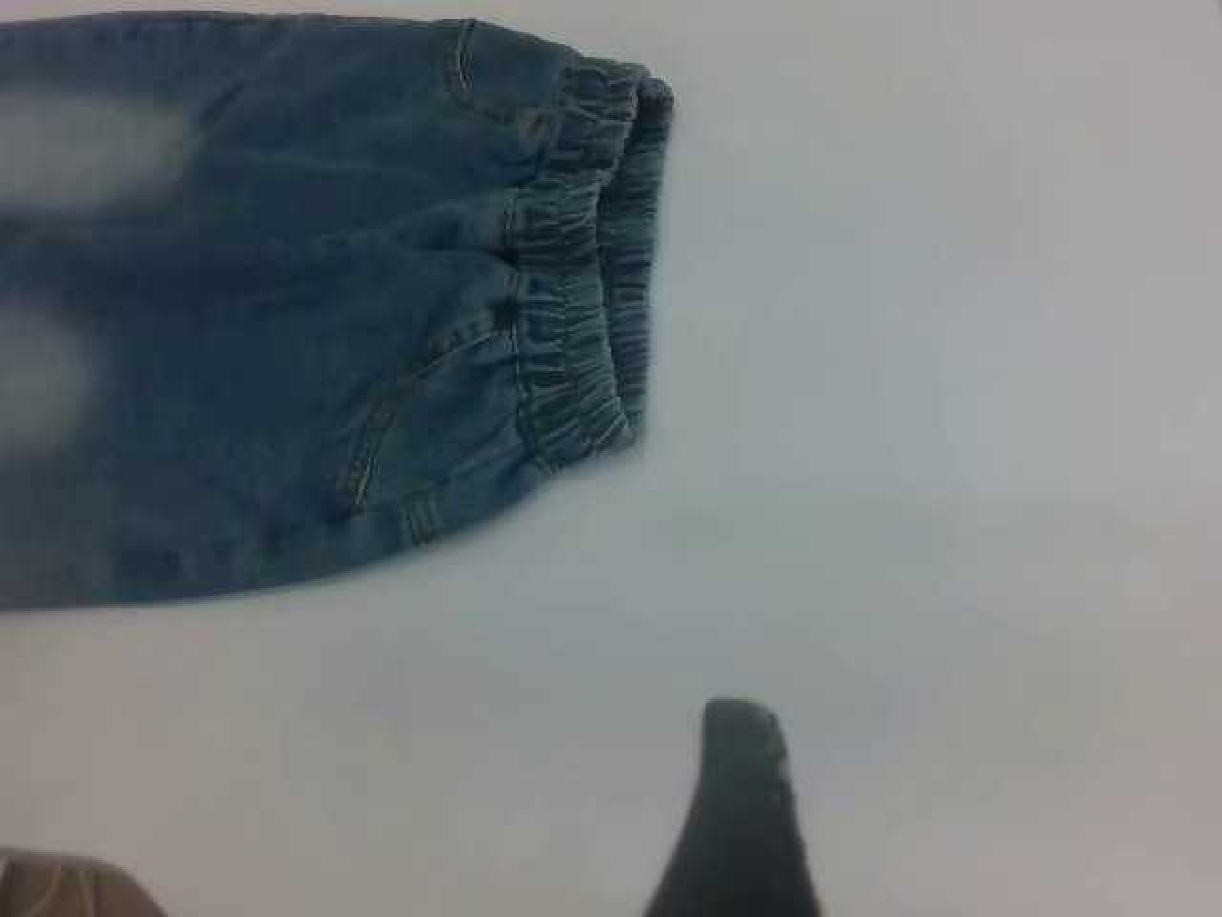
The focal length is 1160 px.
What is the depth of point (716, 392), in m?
0.50
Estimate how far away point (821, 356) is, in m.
0.50
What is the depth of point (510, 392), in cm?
49.6
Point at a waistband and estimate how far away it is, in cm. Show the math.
Position in the image: (583, 220)
Edge pixels: (518, 259), (650, 271)
Size in pixels = √((650 − 518)² + (271 − 259)²) = 133 px
Actual size ≈ 6.0 cm
Distance = focal length × actual size / size in pixels = 1160 × 6.0 / 133 = 52.3 cm
